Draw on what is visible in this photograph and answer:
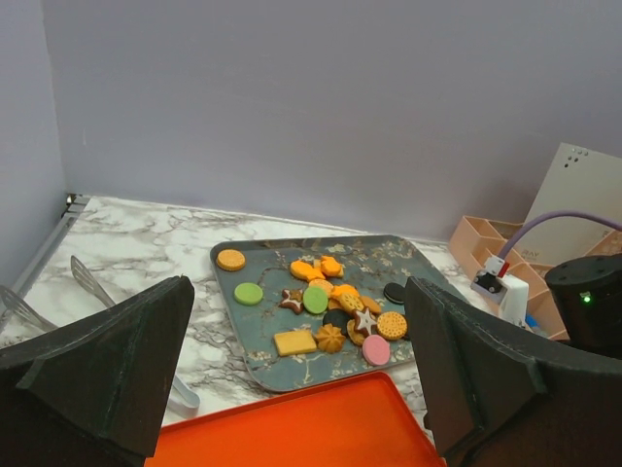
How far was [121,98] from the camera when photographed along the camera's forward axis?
65.1 centimetres

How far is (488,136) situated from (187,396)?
2.405ft

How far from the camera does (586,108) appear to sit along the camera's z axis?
781 millimetres

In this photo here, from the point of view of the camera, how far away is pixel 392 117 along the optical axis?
73.5 cm

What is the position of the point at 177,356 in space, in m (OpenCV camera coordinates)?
(-0.048, 0.042, 0.134)

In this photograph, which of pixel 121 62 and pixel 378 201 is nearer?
pixel 121 62

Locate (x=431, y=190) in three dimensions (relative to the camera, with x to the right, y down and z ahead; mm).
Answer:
(259, -106, 844)

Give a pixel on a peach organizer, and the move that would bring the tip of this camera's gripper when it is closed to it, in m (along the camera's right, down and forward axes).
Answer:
(486, 238), offset (0.373, -0.017, 0.658)

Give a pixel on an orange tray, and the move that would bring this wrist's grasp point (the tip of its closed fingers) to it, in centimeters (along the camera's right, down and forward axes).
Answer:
(293, 432), offset (-1.8, 20.7, 29.2)

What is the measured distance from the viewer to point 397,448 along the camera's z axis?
0.457 m

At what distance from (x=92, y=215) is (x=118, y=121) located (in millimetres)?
174

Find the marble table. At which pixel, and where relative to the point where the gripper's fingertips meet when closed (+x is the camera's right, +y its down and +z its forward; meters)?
[147, 234], offset (-0.287, -0.025, 0.518)

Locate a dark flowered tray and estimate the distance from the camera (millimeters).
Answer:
[270,370], 499 millimeters

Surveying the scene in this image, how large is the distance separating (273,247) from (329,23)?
0.397m

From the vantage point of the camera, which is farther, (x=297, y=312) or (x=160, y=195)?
(x=160, y=195)

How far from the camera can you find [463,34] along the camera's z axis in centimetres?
66.5

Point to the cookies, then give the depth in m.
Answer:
[330, 311], 0.585 m

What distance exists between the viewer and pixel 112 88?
638 mm

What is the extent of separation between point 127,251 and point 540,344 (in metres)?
0.645

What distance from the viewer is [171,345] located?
0.128 meters

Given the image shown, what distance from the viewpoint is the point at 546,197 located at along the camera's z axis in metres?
0.759

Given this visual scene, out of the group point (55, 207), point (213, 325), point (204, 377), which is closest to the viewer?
point (204, 377)
